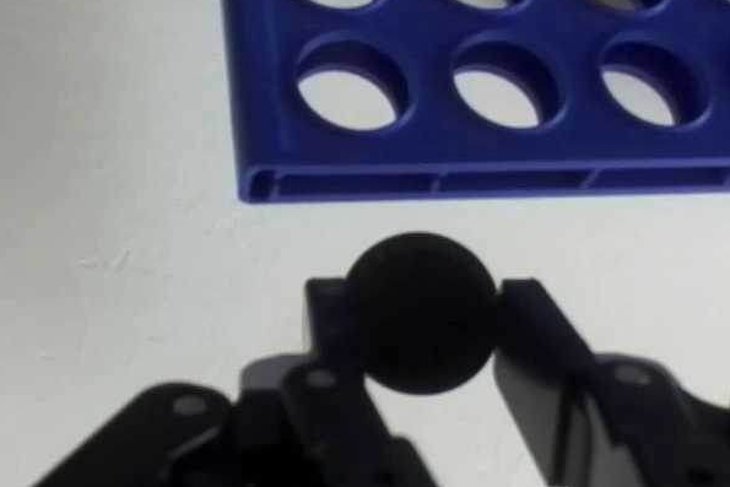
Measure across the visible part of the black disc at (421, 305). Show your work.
Physical size ≈ 2.9 cm
Opposite edges: (421, 233), (421, 394)
Size in the image = 394 − 233 = 161 px
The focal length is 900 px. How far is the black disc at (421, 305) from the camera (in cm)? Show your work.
Depth = focal length × physical size / size in the image = 900 × 2.9 / 161 = 16.2 cm
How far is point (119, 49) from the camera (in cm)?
34.4
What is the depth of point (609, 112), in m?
0.19
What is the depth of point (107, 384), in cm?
28.8
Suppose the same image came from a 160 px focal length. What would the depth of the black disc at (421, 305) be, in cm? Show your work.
Depth = focal length × physical size / size in the image = 160 × 2.9 / 161 = 2.9 cm
